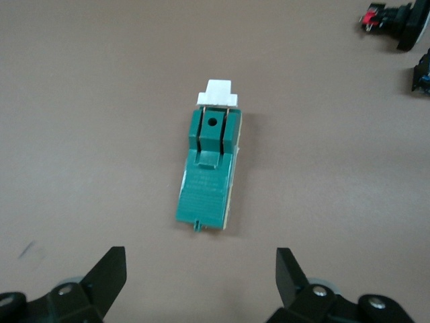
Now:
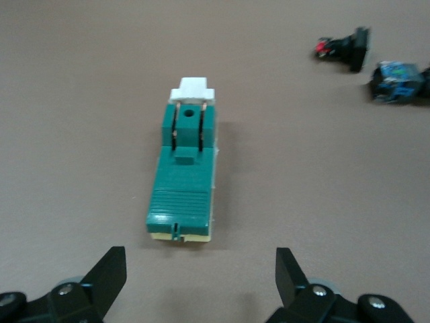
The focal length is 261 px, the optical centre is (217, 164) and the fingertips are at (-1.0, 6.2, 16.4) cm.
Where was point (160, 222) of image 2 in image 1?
[185, 219]
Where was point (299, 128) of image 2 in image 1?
[323, 124]
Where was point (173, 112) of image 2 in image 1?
[199, 117]
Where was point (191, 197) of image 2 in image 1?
[210, 200]
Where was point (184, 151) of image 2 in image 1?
[207, 156]
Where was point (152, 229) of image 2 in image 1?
[179, 221]
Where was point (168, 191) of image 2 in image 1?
[192, 193]
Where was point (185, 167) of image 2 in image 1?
[207, 172]
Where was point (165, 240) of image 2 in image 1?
[190, 224]
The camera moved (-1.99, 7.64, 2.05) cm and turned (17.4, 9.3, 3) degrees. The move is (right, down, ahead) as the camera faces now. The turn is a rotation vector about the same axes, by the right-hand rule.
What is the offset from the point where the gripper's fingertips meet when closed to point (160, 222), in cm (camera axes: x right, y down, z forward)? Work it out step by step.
Match in image 1: (185, 219)
Lens distortion: small
Without the rotation = (185, 219) rotated by (-17.4, -9.3, -3) degrees = (139, 318)
Disparity in y = 318 - 222 = 96 px
Pixels from centre = 318 - 164 = 154 px
Depth = (focal length * move down - pixels from centre * move ahead) / disparity = (261 * 7.64 - 154 * 2.05) / 96 = (1994.04 - 315.7) / 96 = 1678.34 / 96 = 17.5 cm
Right of the camera = (x - centre x) * depth / focal length = (160 - 217) * 17.5 / 261 = -3.8 cm
Down from the camera = (y - centre y) * depth / focal length = (222 - 164) * 17.5 / 261 = 3.9 cm
From the fingertips = (right, down, depth) - fingertips = (-3.8, 3.9, 17.5) - (-1.0, 6.2, 16.4) = (-2.8, -2.3, 1.1) cm
Between the fingers? no
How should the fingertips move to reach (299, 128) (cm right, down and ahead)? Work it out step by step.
Match in image 1: (323, 124)
Lens distortion: small
Without the rotation = (323, 124) rotated by (-17.4, -9.3, -3) degrees = (276, 200)
Disparity in y = 200 - 128 = 72 px
Pixels from centre = 200 - 164 = 36 px
Depth = (focal length * move down - pixels from centre * move ahead) / disparity = (261 * 7.64 - 36 * 2.05) / 72 = (1994.04 - 73.8) / 72 = 1920.24 / 72 = 26.7 cm
Right of the camera = (x - centre x) * depth / focal length = (299 - 217) * 26.7 / 261 = 8.4 cm
Down from the camera = (y - centre y) * depth / focal length = (128 - 164) * 26.7 / 261 = -3.7 cm
From the fingertips = (right, down, depth) - fingertips = (8.4, -3.7, 26.7) - (-1.0, 6.2, 16.4) = (9.4, -9.9, 10.3) cm
Between the fingers? no
